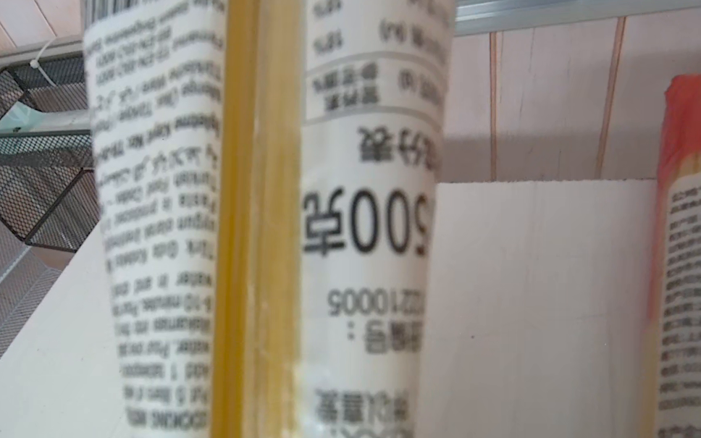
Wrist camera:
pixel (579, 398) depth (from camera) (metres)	0.16
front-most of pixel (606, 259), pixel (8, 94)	pixel (606, 259)
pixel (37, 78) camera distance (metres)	0.43
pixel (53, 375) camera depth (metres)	0.20
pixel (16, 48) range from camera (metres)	0.47
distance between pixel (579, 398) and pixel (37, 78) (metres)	0.49
